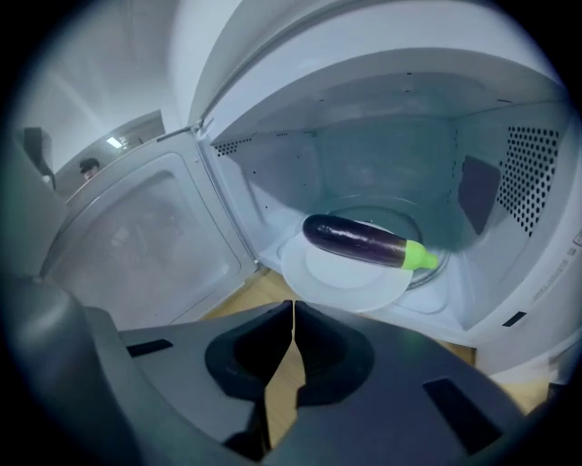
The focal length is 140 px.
From the camera, point x=326, y=196 is more distant than point x=383, y=123 by 6.5 inches.
From the viewpoint of this photo, point x=395, y=178 is 9.2 inches away.
In this image, the depth of point x=276, y=275 is roughly 9.7 inches.
Looking through the camera, point x=202, y=220 is about 6.5 inches away.
The 3D distance between point x=345, y=172 and point x=276, y=275 comes to 10.9 inches.
The camera sees point x=166, y=255 at a depth of 5.7 inches.
Point x=345, y=172 has a depth from the camera of 11.8 inches.
